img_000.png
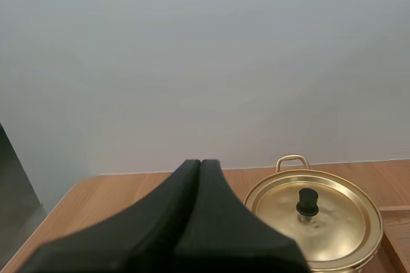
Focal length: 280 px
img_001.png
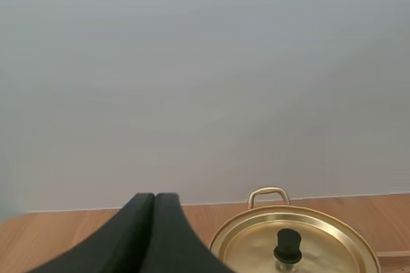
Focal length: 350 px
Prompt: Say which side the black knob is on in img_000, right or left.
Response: right

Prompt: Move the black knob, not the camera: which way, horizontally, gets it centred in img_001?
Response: left

